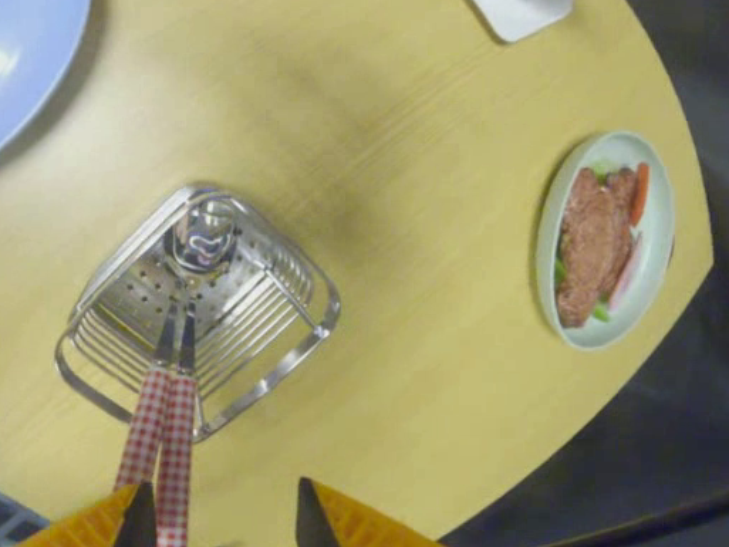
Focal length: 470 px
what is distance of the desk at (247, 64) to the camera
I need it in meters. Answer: approx. 0.235 m
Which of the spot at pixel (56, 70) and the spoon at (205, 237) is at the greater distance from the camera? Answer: the spoon at (205, 237)
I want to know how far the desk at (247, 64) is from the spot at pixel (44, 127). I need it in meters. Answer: approx. 0.121 m
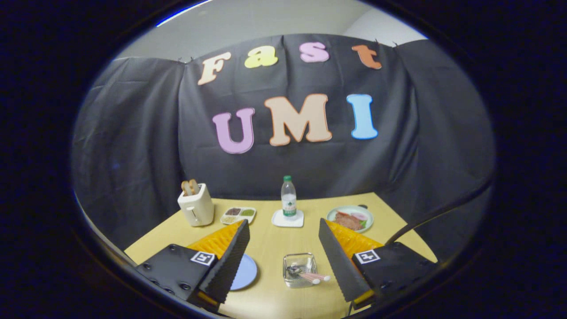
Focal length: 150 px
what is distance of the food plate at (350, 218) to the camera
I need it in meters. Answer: approx. 0.510 m
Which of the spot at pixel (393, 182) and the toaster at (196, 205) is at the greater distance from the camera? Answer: the spot at pixel (393, 182)
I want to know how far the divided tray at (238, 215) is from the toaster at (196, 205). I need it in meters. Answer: approx. 0.213 m
